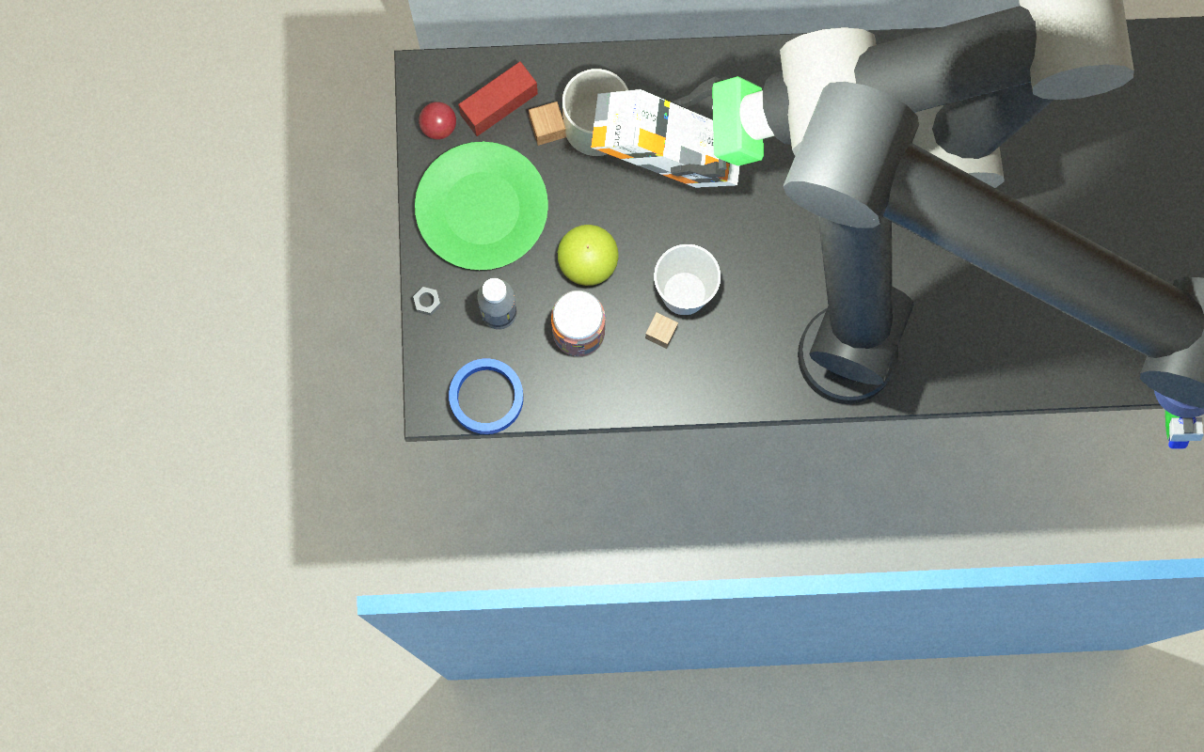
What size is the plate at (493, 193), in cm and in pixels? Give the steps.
True span ≈ 17.6 cm
Edges: (435, 251), (527, 160)
Span in the image = √((527 − 435)² + (251 − 160)²) = 129 px
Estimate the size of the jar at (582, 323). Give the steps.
True span ≈ 6.7 cm
Edges: (551, 323), (604, 323)
Span in the image = 604 − 551 = 53 px
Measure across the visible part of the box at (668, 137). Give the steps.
True span ≈ 8.4 cm
Edges: (655, 171), (680, 107)
Span in the image = √((680 − 655)² + (171 − 107)²) = 69 px
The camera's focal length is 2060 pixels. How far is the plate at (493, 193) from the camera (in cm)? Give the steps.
Distance from the camera = focal length × true span ÷ span in the image = 2060 × 17.6 ÷ 129 = 281.1 cm
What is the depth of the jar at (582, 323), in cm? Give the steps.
Distance from the camera = focal length × true span ÷ span in the image = 2060 × 6.7 ÷ 53 = 260.4 cm
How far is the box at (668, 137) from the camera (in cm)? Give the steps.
Distance from the camera = focal length × true span ÷ span in the image = 2060 × 8.4 ÷ 69 = 250.8 cm
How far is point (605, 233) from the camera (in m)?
2.71
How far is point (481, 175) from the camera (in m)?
2.79
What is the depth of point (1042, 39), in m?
2.21
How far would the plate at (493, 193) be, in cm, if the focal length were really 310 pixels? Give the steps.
Distance from the camera = focal length × true span ÷ span in the image = 310 × 17.6 ÷ 129 = 42.3 cm
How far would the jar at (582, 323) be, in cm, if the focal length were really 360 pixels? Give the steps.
Distance from the camera = focal length × true span ÷ span in the image = 360 × 6.7 ÷ 53 = 45.5 cm
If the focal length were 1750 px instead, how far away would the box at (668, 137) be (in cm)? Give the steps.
Distance from the camera = focal length × true span ÷ span in the image = 1750 × 8.4 ÷ 69 = 213.0 cm
